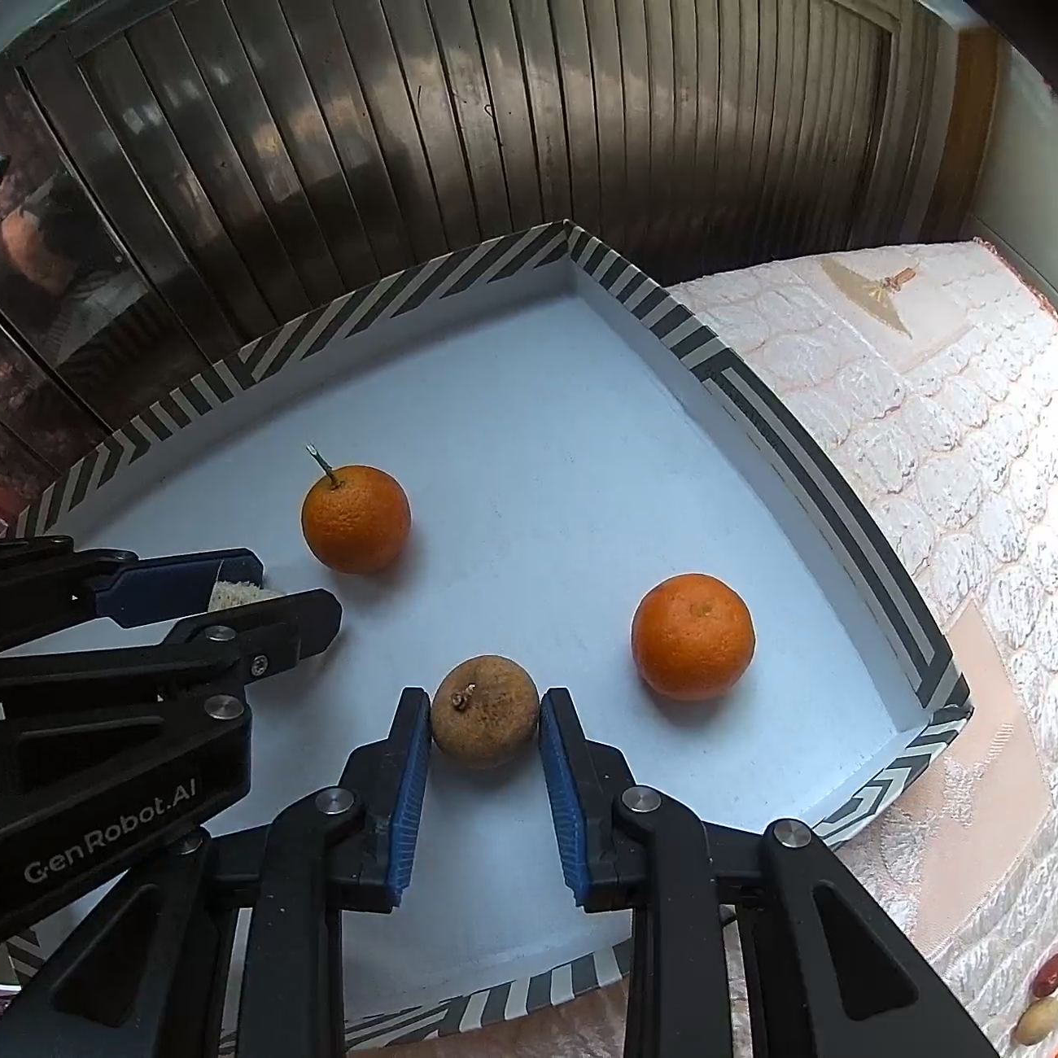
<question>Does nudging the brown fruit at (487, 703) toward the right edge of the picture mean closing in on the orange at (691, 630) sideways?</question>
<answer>Yes</answer>
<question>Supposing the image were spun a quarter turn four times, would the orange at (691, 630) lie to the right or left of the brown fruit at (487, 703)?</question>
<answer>Right</answer>
